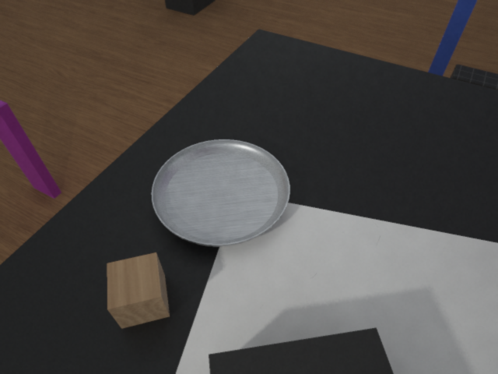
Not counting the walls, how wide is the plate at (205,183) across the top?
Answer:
~133 mm
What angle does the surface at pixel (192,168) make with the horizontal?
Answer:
~0 deg
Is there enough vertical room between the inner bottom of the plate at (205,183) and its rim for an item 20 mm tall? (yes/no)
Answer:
no
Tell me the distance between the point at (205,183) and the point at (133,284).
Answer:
~137 mm
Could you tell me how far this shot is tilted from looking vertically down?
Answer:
~41 deg
